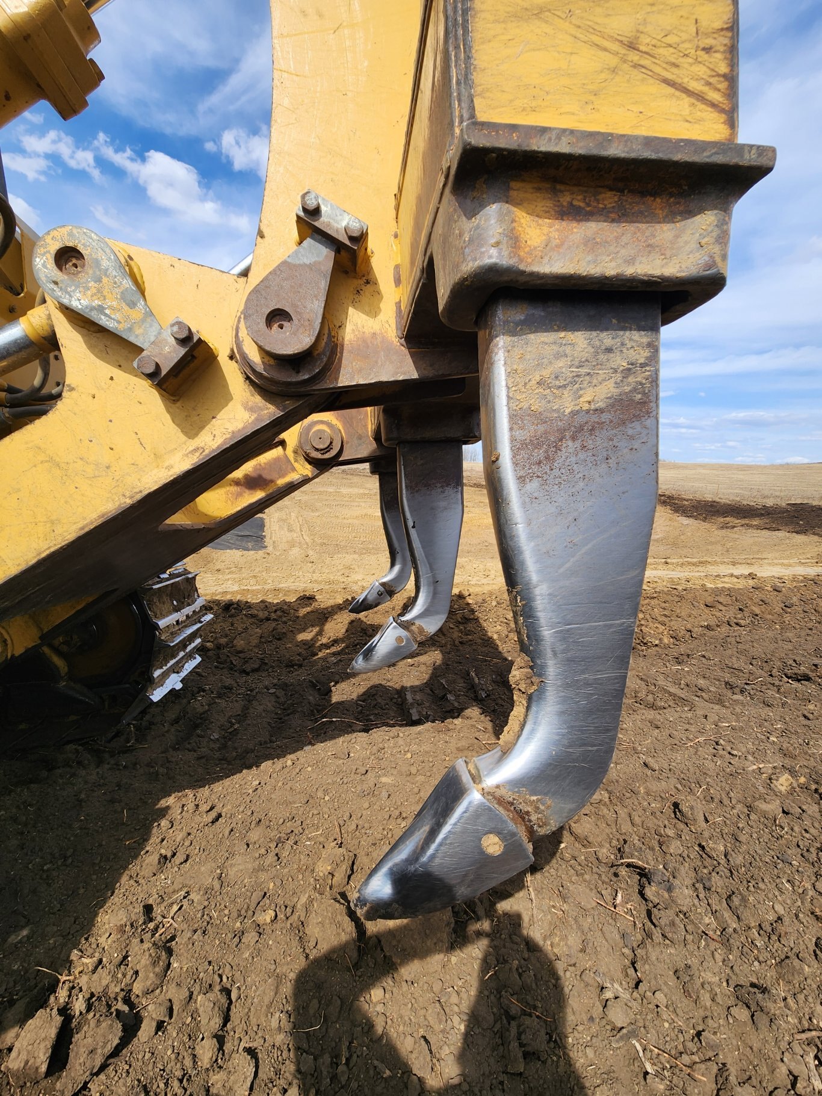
- range to the metal bracket @ (300, 296): 1.3 m
- object length the metal bracket @ (300, 296): 0.4 m
